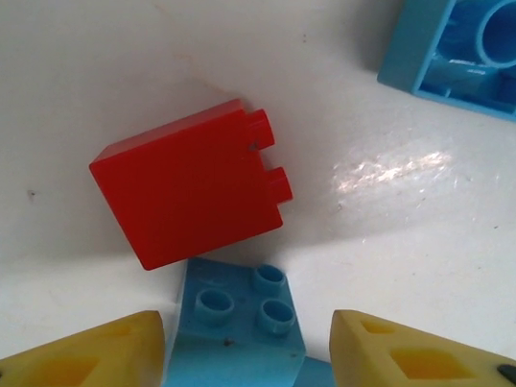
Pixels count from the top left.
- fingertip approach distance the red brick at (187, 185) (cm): 1
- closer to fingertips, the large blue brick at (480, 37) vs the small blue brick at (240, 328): small blue brick
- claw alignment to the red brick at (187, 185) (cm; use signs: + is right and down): [-1, -3]
